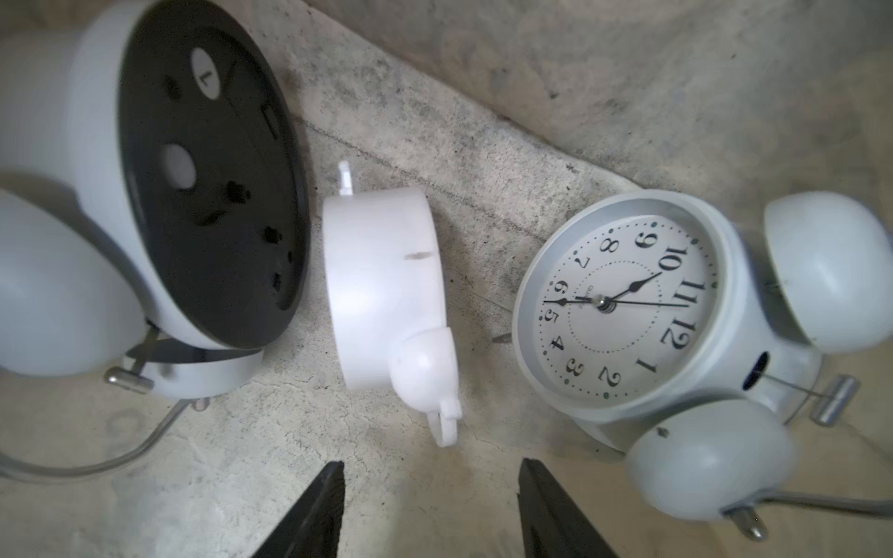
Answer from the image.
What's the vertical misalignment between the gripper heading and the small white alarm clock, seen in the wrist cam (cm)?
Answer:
4.1 cm up
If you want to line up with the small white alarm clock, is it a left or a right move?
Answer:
left
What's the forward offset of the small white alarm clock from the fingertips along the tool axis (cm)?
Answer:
3.6 cm
